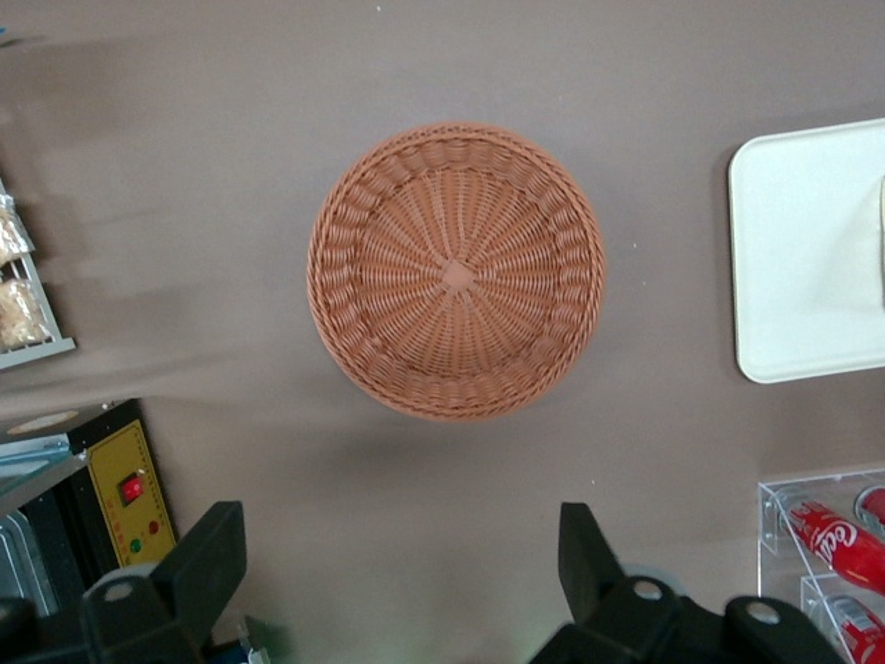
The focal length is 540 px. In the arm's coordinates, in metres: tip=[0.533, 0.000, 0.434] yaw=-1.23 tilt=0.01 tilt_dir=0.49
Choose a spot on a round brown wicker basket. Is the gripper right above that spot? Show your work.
Round brown wicker basket: at (457, 263)
Going straight down, the gripper lands at: (433, 327)
Offset right in the image ~ 0.025 m
Offset up in the image ~ 0.068 m
Image right, in the arm's axes = (cos(yaw), sin(yaw)) = (cos(-1.23), sin(-1.23)) = (0.334, -0.942)
Image up, in the arm's axes = (-sin(yaw), cos(yaw)) = (0.942, 0.334)
Move = offset right * image right + offset up * image up = 0.025 * (0.334, -0.942) + 0.068 * (0.942, 0.334) = (0.072, -0.001) m
Goal = tip + move = (0.533, 0.000) + (0.072, -0.001) = (0.605, -0.001) m
Length of the move = sqrt(0.072**2 + (-0.001)**2) = 0.072 m
Lined up (within 0.02 m)? 0.072 >= 0.02, so no
